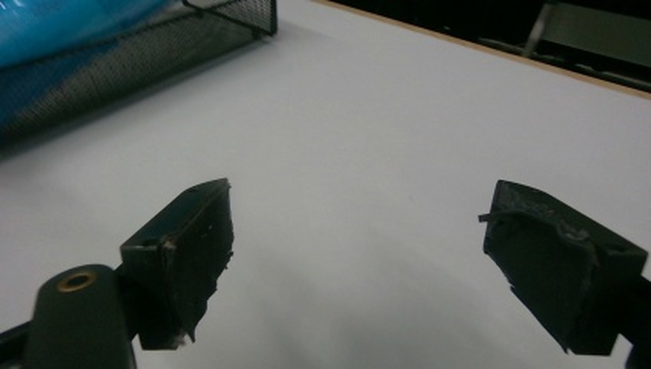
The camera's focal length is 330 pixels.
camera to point 432,348 distance pls 16.0 centimetres
distance from camera to the tray at pixel 155,53? 28.6 centimetres
Find the distance between point 129,149 and the camera. 25.4 centimetres
Tell me how far into the scene point 551,179 sits, measured from the camera. 24.7 centimetres
